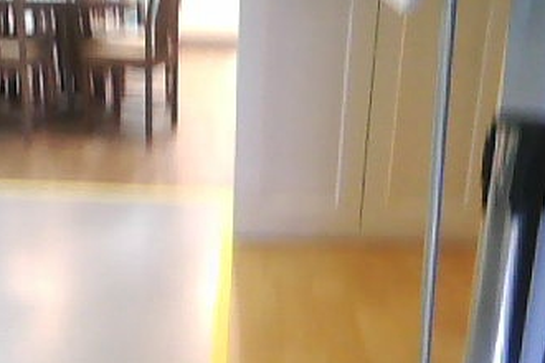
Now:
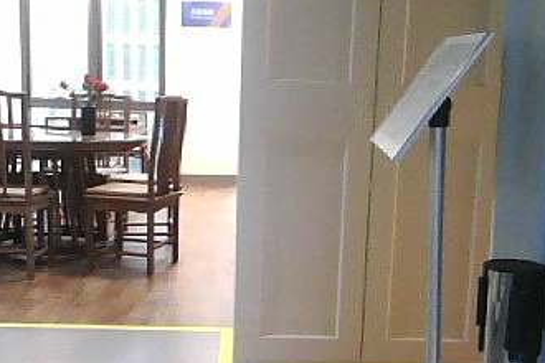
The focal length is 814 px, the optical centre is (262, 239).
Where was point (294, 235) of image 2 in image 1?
[296, 97]
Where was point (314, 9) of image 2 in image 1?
out of view
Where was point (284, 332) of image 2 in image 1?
[284, 197]
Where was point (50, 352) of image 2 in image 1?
[50, 213]
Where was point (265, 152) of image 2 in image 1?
[266, 9]
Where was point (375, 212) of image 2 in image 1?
[380, 74]
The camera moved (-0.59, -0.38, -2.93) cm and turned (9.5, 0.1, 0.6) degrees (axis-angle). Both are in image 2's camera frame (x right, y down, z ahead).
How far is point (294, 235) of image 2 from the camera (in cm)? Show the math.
In image 1: (296, 97)
Lens distortion: small
Without the rotation = (296, 97) rotated by (-9.5, -0.1, -0.6) degrees = (293, 233)
Disparity in y = 233 - 235 = -2 px, too small to triangulate
Depth by eye ~ 312.9 cm
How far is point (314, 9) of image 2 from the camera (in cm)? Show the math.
In image 1: out of view, so can't triangulate
Depth by eye ~ 292.9 cm
